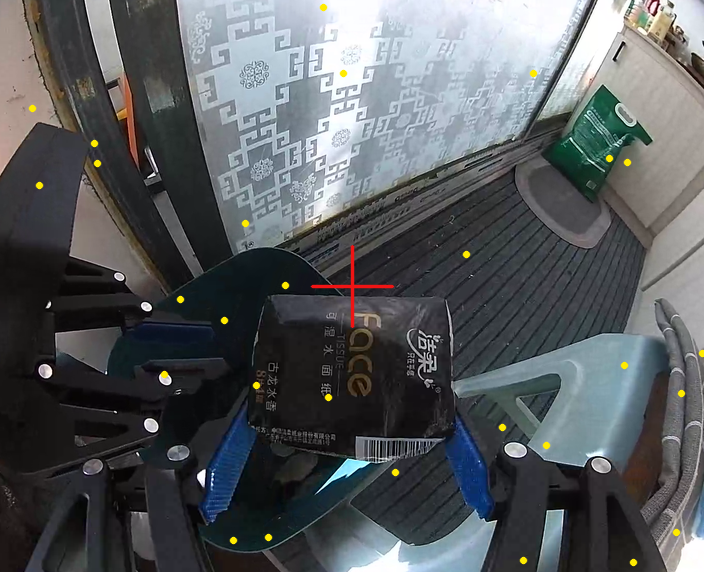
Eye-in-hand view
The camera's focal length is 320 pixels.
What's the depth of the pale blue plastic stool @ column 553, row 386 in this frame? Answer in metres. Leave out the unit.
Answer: 0.212
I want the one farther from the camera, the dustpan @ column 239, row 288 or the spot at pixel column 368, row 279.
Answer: spot at pixel column 368, row 279
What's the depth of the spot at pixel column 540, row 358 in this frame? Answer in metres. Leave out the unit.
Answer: 0.250
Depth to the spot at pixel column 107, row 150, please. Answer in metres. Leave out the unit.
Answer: 0.161
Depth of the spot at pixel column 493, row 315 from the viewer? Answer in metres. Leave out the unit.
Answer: 0.622
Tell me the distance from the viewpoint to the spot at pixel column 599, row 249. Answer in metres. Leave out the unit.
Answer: 0.801
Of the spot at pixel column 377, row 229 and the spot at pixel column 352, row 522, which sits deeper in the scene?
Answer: spot at pixel column 377, row 229
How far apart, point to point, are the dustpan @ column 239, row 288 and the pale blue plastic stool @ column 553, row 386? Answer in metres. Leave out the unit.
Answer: 0.308
